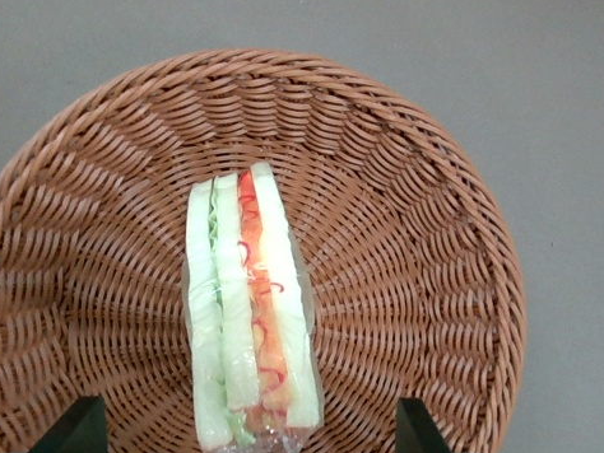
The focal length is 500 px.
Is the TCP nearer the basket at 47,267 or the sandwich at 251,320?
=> The sandwich is nearer.
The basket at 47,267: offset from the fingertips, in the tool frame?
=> Move 12.3 cm to the left, 2.3 cm up and 11.6 cm forward.
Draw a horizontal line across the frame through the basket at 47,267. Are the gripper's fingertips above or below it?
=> In the frame, the gripper's fingertips are below the basket at 47,267.
